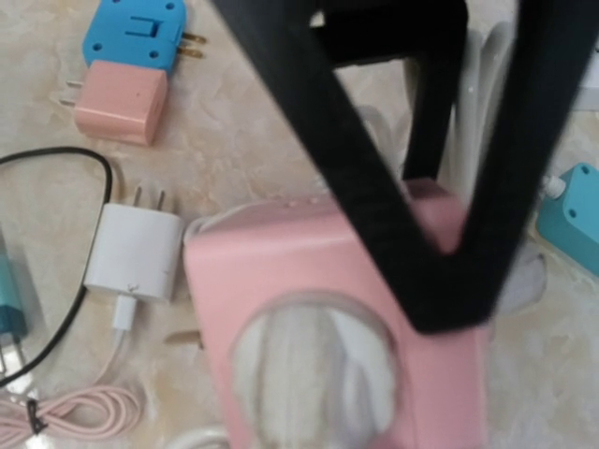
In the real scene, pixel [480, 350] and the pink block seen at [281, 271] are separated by 1.8 inches, point to point.
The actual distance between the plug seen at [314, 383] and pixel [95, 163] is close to 8.9 inches.
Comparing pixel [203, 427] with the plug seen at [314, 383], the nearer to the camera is the plug seen at [314, 383].
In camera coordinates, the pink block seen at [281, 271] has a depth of 3.6 inches.
